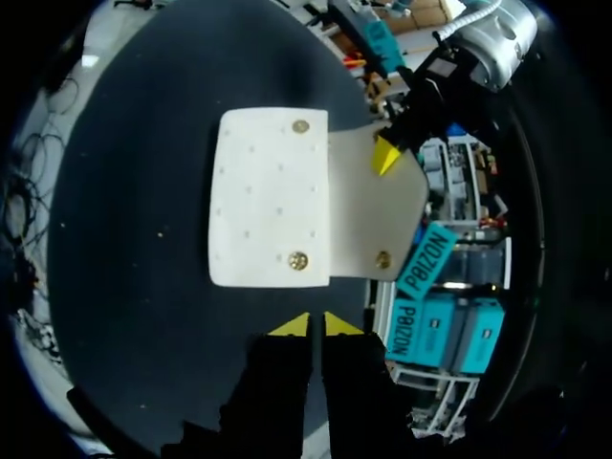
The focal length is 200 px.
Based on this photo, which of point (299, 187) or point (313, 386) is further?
point (313, 386)

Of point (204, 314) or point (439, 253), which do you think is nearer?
point (204, 314)

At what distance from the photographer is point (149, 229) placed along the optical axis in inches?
6.41

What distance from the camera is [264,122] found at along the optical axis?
0.650ft

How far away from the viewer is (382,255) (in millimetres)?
211

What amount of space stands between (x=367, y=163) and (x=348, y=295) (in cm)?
37.3

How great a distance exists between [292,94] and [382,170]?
10.76 inches

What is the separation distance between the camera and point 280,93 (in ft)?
0.99

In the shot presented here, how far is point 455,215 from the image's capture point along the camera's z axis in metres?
2.13

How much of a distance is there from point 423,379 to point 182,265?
10.716ft

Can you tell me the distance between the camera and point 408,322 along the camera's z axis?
0.87 metres

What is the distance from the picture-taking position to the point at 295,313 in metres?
0.35

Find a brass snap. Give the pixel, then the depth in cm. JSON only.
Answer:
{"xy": [382, 258], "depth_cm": 20.9}

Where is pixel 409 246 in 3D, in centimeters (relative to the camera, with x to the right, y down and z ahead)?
(9.4, 0.8, 19.0)

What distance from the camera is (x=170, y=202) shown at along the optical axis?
18.2 cm

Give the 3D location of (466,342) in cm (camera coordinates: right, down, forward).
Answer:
(71.3, 49.9, 67.3)

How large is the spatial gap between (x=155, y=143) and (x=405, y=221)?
28.9 centimetres

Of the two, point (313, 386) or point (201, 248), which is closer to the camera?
point (201, 248)
